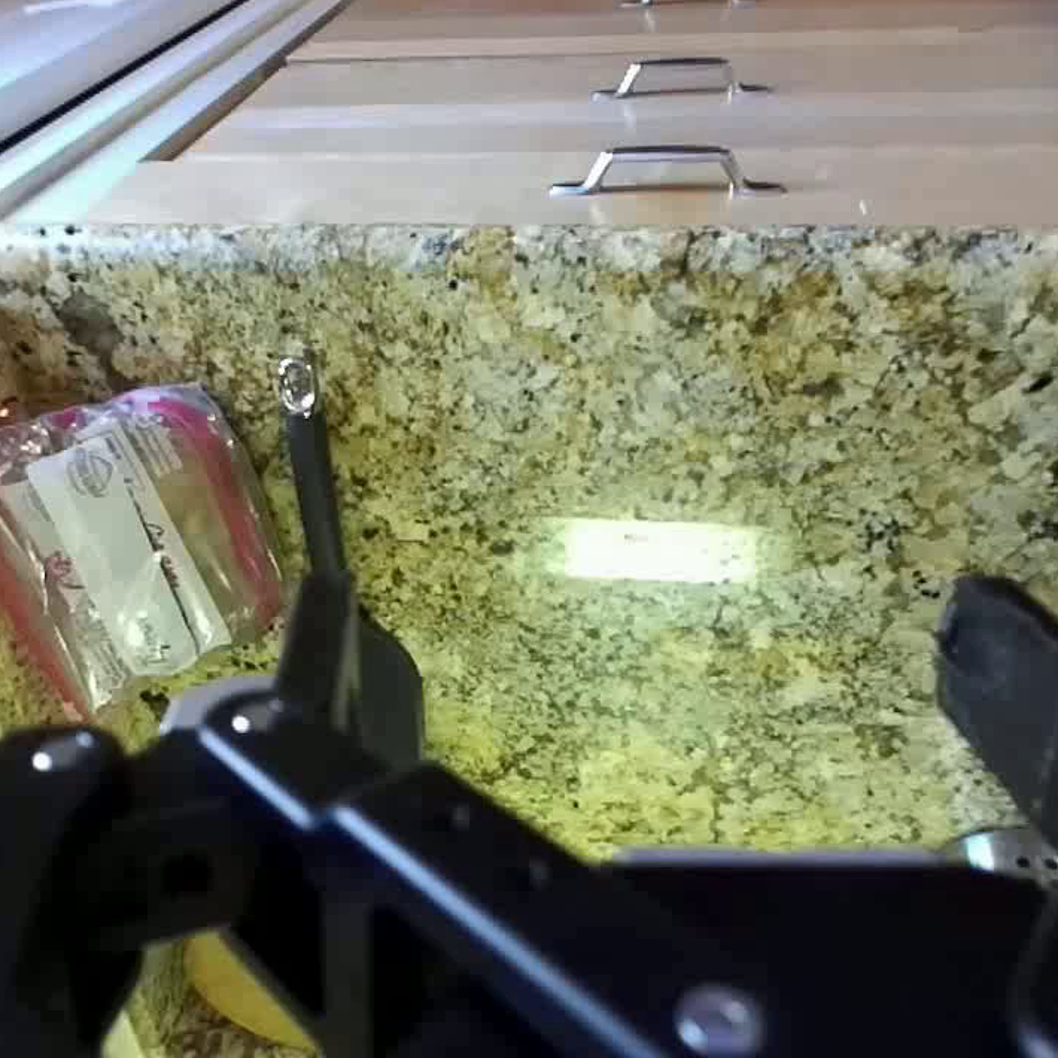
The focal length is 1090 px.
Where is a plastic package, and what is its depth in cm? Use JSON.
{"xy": [97, 496], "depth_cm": 58.5}
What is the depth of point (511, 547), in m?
0.65
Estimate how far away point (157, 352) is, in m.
0.61
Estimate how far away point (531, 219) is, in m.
0.56
